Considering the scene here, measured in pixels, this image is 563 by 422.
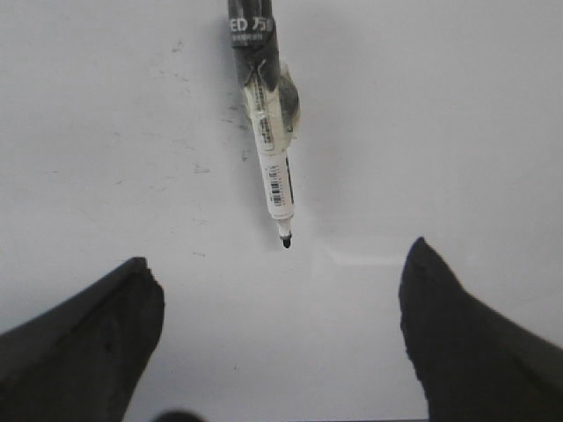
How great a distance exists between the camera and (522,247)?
0.897ft

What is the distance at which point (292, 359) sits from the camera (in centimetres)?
30.9

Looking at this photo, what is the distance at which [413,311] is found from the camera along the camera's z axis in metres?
0.107

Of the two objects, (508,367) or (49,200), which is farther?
(49,200)

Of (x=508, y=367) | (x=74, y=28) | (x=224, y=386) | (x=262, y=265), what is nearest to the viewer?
(x=508, y=367)

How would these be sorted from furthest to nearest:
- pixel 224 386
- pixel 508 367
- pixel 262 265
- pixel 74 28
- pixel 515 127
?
pixel 224 386, pixel 262 265, pixel 515 127, pixel 74 28, pixel 508 367

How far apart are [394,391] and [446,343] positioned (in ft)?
0.889

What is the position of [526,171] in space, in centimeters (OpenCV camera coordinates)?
(14.1, -1.1, 25.1)

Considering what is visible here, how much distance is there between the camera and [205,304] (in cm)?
28.4

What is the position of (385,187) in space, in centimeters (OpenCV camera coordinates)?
(6.0, -0.2, 25.2)

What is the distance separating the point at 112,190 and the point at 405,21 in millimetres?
181

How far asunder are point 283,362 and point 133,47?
8.99 inches

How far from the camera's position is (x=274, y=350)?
30.5 cm

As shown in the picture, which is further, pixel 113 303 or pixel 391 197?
pixel 391 197

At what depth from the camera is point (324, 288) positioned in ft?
0.926

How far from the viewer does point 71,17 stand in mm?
208

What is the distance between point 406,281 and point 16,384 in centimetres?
8.5

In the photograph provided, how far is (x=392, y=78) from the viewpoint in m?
0.225

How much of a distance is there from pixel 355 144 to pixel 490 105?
0.242ft

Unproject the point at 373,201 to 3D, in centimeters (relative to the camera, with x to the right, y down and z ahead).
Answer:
(5.4, 0.6, 25.6)

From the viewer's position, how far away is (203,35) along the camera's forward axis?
213 millimetres

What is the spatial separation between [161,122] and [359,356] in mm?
211

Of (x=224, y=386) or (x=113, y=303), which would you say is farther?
(x=224, y=386)
